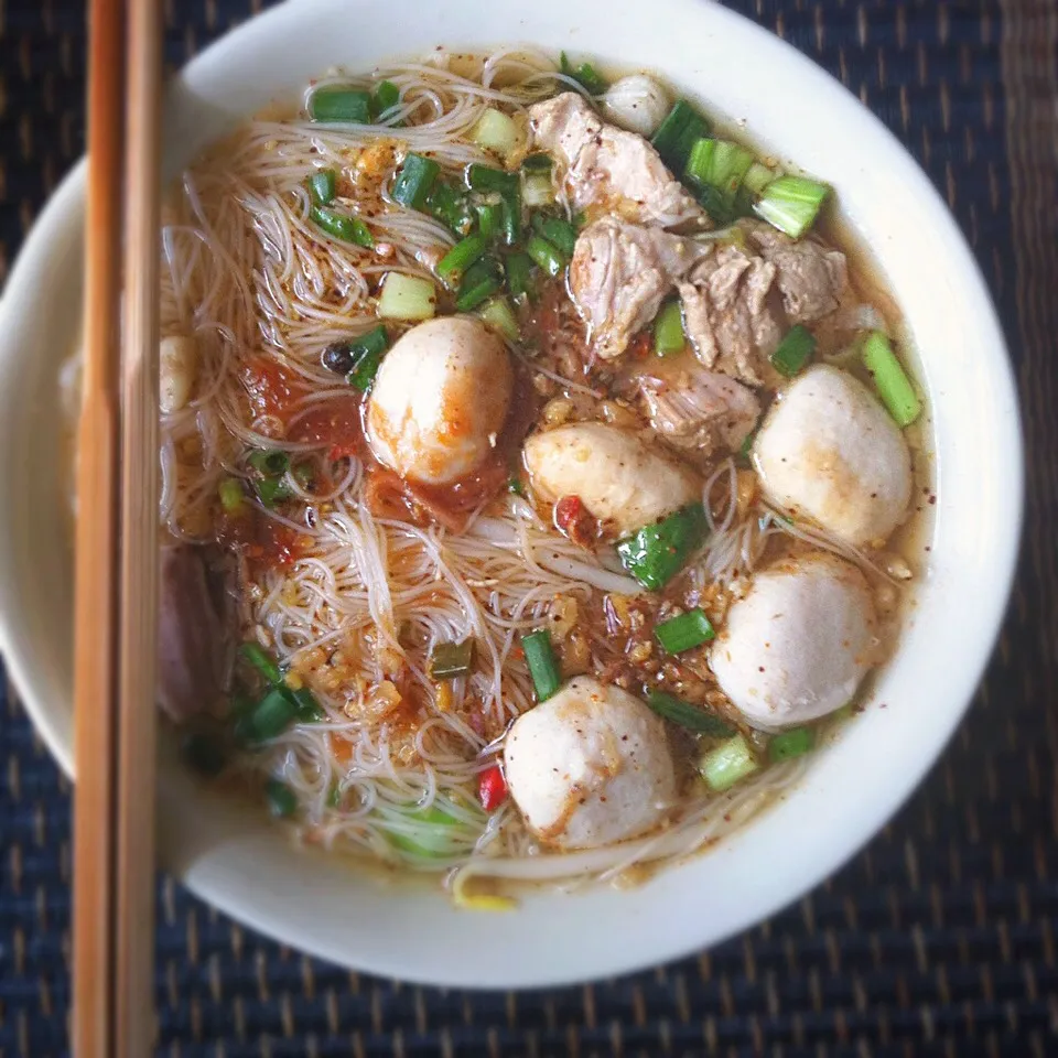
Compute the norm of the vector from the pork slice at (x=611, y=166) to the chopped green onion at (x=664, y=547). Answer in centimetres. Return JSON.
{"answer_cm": 7.3}
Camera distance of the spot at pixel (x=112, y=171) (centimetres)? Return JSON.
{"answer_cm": 18.4}
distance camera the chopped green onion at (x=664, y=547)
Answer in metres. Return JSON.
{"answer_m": 0.203}
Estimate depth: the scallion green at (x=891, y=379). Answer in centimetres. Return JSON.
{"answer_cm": 21.0}
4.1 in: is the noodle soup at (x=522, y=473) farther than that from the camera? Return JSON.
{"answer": true}
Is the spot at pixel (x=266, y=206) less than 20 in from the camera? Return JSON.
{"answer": true}
